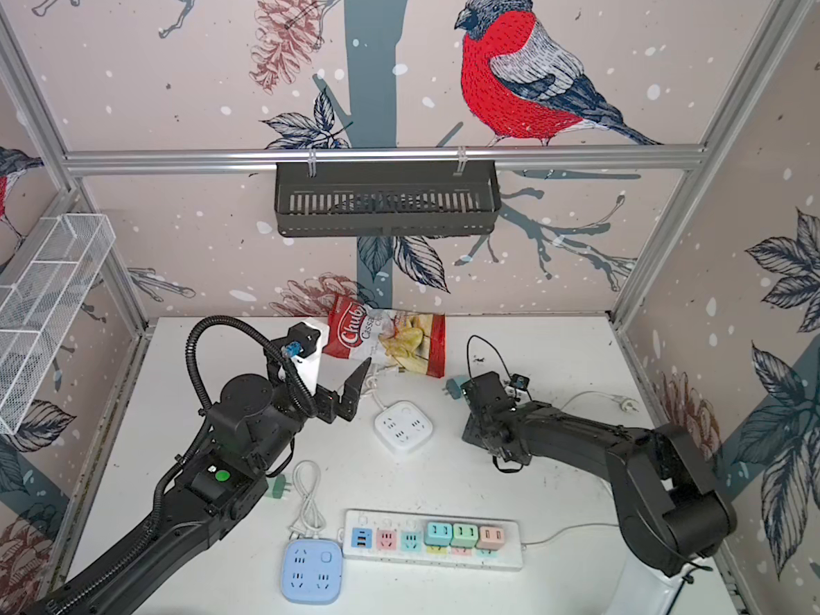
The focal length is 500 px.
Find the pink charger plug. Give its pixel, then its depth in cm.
(491, 537), 81.8 cm
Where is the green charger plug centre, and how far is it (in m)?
(464, 536), 0.820 m
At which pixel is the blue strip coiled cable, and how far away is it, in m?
(312, 518), 0.903 m
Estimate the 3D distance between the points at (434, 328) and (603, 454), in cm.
67.2
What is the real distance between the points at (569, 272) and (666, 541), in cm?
81.9
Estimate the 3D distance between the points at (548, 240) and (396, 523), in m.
0.70
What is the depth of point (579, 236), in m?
1.10
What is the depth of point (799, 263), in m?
0.73
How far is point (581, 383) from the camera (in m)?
1.11
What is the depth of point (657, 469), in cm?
55.8
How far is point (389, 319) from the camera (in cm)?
118.3
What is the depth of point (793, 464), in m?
0.76
